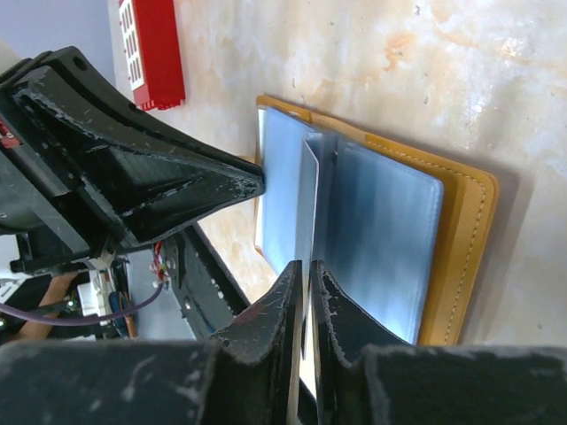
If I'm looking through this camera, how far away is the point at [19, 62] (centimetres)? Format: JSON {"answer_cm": 20.2}
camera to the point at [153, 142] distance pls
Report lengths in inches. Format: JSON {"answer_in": 8.1}
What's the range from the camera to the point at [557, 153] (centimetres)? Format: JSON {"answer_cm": 9.6}
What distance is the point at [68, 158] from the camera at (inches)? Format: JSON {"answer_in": 7.6}
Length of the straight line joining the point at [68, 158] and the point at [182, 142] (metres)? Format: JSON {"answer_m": 0.054}
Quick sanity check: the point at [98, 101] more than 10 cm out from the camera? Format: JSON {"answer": true}
